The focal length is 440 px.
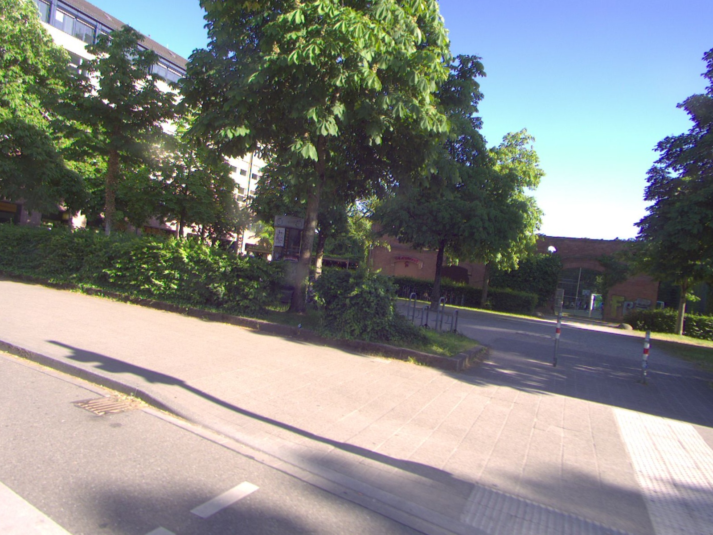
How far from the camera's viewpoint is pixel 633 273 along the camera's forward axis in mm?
27831

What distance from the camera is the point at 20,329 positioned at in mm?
6723

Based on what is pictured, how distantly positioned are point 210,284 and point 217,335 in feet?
7.70

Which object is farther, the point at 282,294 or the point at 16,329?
the point at 282,294

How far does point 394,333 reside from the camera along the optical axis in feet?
27.9

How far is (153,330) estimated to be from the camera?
25.7 feet

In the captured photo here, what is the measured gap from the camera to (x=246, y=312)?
31.3 feet

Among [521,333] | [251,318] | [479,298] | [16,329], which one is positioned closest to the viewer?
[16,329]

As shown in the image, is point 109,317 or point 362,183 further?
point 362,183

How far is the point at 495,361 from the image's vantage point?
28.3ft

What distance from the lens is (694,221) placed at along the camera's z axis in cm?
1457

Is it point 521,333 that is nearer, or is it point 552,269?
point 521,333

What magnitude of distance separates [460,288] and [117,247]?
24765 mm

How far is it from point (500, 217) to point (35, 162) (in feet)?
61.7

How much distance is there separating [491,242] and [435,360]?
38.1ft

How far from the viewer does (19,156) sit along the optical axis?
17374 millimetres

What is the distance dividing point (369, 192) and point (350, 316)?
22.1 feet

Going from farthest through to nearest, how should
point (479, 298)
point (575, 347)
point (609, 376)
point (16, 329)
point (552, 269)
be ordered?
point (552, 269) → point (479, 298) → point (575, 347) → point (609, 376) → point (16, 329)

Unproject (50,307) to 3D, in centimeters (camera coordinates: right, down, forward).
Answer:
(-641, 80, 906)

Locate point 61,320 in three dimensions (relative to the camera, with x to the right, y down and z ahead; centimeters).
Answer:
(-529, 92, 777)

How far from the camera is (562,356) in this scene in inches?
384

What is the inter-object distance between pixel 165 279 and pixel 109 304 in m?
1.45

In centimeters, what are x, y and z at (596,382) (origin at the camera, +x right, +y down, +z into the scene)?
(418, 193, 769)
